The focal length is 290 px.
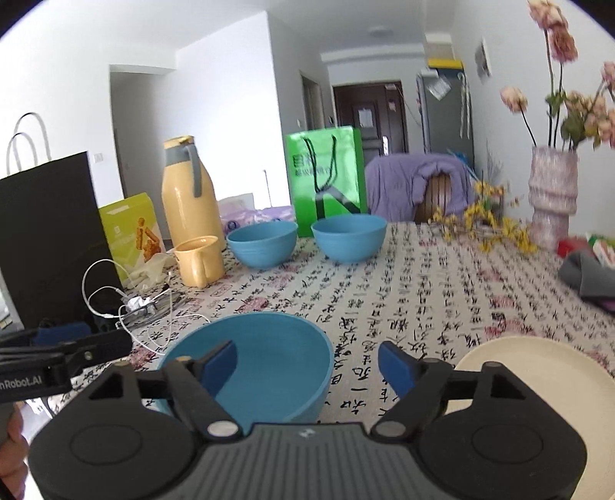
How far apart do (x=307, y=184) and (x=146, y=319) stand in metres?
0.466

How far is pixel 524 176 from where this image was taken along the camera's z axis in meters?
1.236

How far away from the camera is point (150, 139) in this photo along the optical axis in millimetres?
3104

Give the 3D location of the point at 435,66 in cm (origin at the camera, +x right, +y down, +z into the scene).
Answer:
(137.3, -228.8, 223.4)

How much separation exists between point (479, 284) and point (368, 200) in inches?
35.86

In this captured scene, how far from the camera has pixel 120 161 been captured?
3433mm

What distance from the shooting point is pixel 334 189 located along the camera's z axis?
25.40 inches

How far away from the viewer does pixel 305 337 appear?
0.801ft

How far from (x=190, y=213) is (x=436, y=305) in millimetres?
547

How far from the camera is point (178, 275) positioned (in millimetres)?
589

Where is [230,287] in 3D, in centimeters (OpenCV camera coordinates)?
(-14.0, 1.7, 50.0)

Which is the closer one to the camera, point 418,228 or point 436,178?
point 418,228

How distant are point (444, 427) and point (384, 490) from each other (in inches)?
0.91

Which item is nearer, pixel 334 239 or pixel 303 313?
pixel 303 313

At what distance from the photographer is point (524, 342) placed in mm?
212

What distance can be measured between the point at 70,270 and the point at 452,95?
3.228 meters

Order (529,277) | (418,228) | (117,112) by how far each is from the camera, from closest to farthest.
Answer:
(529,277) < (418,228) < (117,112)

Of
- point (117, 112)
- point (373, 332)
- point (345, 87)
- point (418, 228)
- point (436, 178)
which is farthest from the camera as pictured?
point (345, 87)

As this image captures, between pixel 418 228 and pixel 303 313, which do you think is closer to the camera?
pixel 303 313

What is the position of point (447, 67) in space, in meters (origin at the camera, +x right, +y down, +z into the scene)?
(1.478, -2.244, 2.155)

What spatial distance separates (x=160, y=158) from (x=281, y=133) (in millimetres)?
1787

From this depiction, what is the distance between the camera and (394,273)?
471 millimetres

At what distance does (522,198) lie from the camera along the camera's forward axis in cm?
130.1
